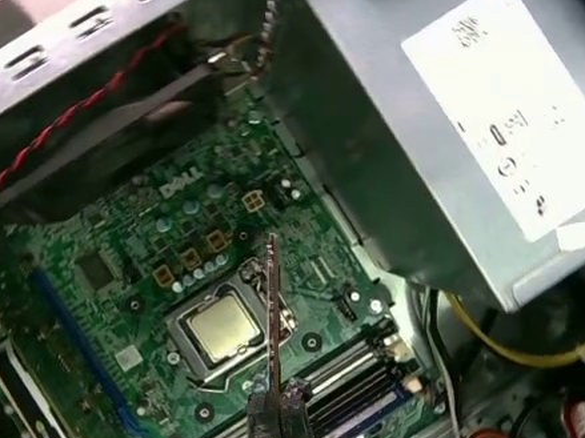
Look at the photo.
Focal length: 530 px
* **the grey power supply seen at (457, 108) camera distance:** 179 millimeters
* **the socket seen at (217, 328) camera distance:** 303 millimeters
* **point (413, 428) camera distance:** 324 millimeters
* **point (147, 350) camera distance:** 303 millimeters
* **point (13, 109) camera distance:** 158 millimeters
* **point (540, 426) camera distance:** 338 millimeters
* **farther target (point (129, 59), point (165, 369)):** point (165, 369)
